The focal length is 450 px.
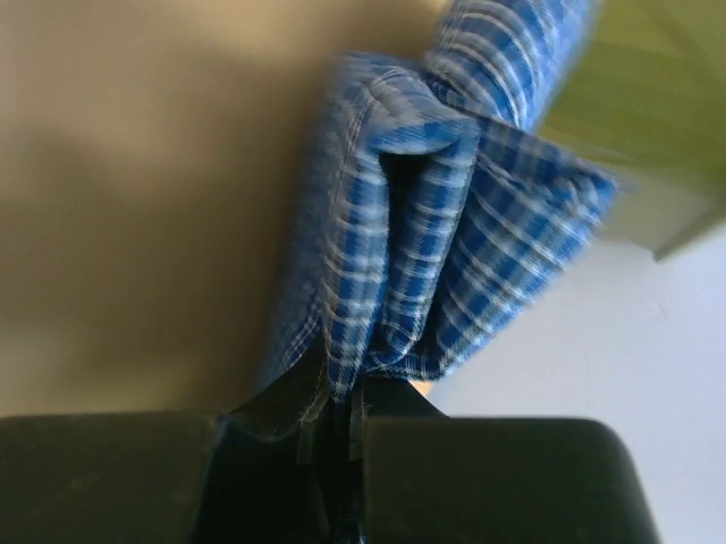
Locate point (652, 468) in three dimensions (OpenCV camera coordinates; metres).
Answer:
(0.345, 0.232, 0.532)

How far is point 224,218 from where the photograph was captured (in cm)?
15.0

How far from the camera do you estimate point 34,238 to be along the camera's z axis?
10.4 centimetres

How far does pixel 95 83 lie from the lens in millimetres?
100

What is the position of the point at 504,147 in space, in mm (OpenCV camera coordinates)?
(26, -24, 83)

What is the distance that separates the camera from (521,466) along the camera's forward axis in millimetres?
32

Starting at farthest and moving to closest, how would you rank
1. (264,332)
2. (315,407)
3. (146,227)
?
(264,332) > (146,227) > (315,407)

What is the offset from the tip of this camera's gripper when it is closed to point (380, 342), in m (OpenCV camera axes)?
(0.008, -0.005, -0.053)

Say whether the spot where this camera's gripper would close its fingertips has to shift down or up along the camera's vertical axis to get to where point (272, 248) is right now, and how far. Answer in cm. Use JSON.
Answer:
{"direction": "up", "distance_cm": 3.0}

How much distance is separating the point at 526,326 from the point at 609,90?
1.243ft

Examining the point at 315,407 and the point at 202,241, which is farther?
the point at 202,241

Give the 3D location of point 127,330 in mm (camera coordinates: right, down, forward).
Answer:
(-73, 17, 137)

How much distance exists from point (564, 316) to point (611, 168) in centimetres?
31.0

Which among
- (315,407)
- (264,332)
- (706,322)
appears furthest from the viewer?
(706,322)

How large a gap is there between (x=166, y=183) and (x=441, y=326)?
3.41 inches

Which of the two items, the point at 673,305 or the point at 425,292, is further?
the point at 673,305

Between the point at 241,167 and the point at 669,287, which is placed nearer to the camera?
the point at 241,167

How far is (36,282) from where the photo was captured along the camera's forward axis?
10.8 centimetres

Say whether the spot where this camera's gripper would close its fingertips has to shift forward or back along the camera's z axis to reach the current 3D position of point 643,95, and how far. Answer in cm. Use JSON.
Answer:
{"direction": "forward", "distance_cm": 10.8}

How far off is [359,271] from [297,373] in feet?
0.10

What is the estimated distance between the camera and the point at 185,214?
13.6 cm

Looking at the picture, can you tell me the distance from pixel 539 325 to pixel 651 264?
0.15 metres

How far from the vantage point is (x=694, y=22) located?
9.34 inches

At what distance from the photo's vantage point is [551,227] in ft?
0.27

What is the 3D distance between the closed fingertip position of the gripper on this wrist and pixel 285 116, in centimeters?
7.7

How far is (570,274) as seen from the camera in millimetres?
576

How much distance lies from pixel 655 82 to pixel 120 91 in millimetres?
274
